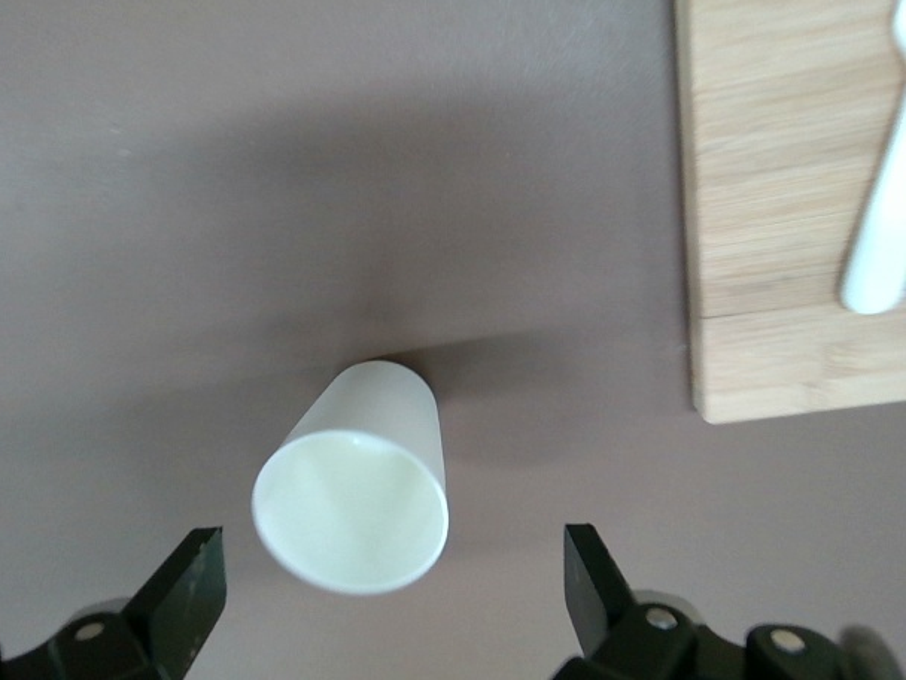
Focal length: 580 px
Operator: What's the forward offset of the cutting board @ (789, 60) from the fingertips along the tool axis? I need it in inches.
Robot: roughly 2.5 in
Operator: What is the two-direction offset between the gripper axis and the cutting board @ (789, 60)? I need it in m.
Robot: right by 0.143 m and up by 0.151 m
